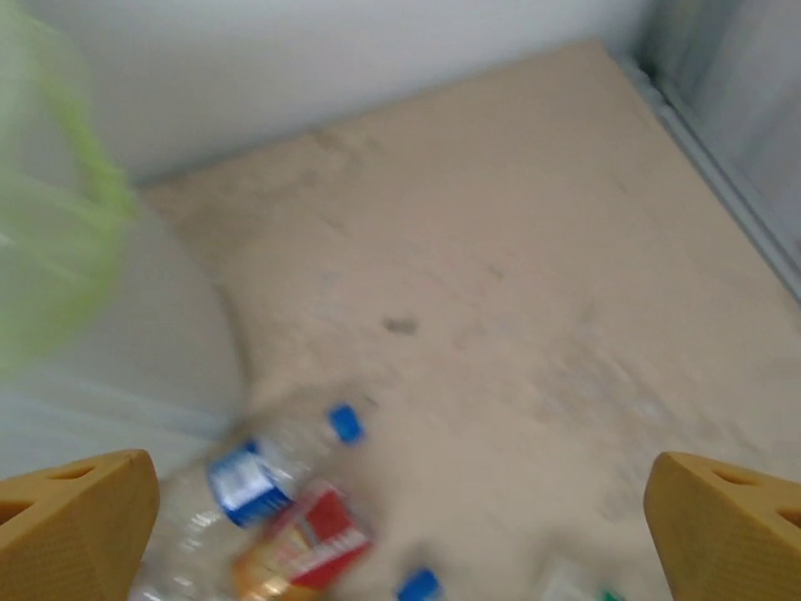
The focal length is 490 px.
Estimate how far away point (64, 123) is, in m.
0.217
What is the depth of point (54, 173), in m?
0.200
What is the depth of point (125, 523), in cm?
8.6
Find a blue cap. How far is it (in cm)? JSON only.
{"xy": [343, 418], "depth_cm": 37.7}
